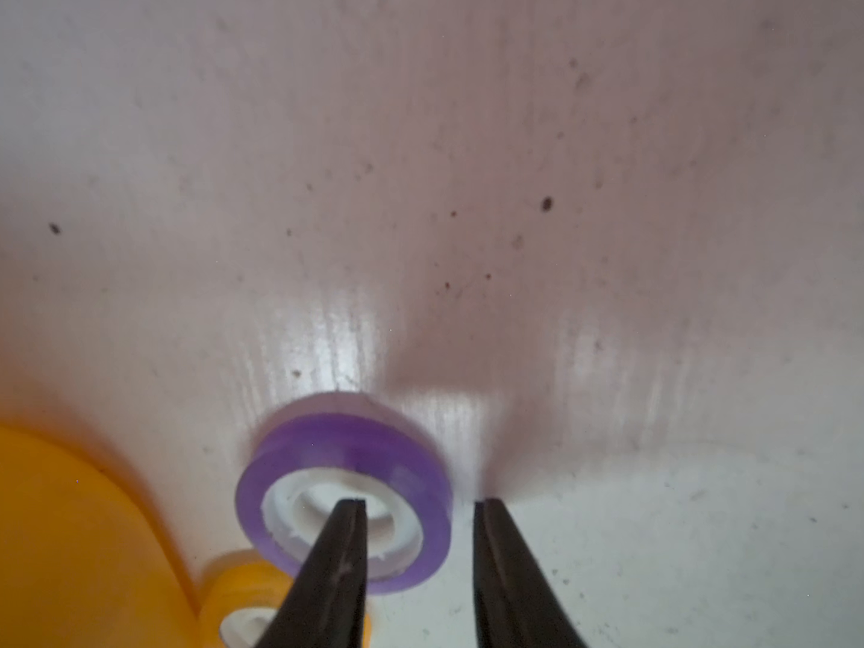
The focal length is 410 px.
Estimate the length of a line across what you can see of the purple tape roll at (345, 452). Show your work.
Physical size ≈ 5.2 cm
Opposite edges: (241, 477), (449, 523)
Apparent size = √((449 - 241)² + (523 - 477)²) = 213 px
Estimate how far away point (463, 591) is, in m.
0.121
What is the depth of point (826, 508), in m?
0.092
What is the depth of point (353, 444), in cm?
9.0
